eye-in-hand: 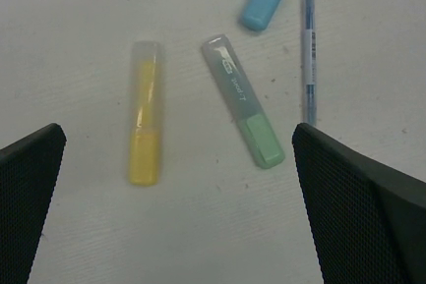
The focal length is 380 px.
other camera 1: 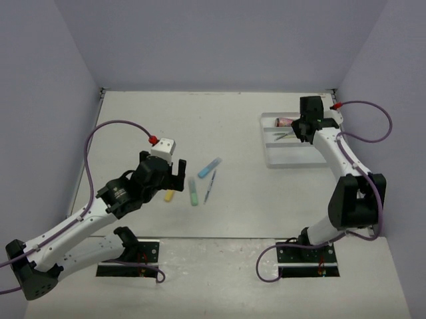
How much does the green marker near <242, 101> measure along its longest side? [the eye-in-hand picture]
Approximately 11.8 cm.
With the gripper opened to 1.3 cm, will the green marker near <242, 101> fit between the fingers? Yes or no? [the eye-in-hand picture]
no
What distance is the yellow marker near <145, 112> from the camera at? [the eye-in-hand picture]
Somewhere near 31.5 cm.
